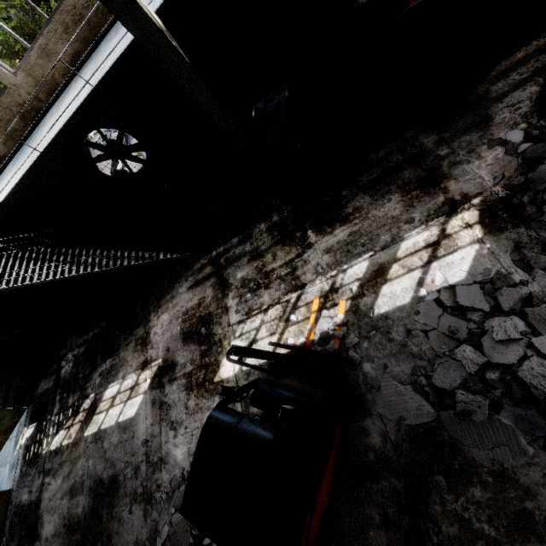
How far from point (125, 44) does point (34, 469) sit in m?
13.6

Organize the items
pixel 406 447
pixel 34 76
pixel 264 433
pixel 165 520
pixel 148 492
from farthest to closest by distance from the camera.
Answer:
pixel 34 76, pixel 148 492, pixel 165 520, pixel 406 447, pixel 264 433

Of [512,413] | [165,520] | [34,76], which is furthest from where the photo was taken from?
[34,76]

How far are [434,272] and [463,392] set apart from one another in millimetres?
1955

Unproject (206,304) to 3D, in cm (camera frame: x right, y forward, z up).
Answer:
(-187, 772, -88)

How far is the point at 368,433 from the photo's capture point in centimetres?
459

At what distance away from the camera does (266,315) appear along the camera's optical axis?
6.48 meters

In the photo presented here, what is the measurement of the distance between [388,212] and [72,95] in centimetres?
830

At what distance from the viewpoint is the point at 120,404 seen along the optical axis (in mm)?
8328

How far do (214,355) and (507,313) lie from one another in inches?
235

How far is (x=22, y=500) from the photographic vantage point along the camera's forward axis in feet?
31.2

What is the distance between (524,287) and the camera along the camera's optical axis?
4113 millimetres

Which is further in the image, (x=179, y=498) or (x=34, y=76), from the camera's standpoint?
(x=34, y=76)

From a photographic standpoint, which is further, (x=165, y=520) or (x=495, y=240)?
(x=165, y=520)

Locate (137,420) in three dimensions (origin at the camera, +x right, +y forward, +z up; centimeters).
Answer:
(-382, 771, -415)

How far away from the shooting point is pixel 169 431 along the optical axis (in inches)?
274

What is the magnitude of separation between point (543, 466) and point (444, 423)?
1090mm

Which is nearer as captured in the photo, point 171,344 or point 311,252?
point 311,252

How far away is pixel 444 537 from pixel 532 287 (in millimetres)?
3745

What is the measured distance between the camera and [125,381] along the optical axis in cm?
855

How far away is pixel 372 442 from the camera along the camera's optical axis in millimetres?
4523

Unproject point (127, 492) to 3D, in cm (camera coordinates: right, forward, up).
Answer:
(-375, 704, -567)

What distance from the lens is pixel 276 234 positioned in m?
7.15
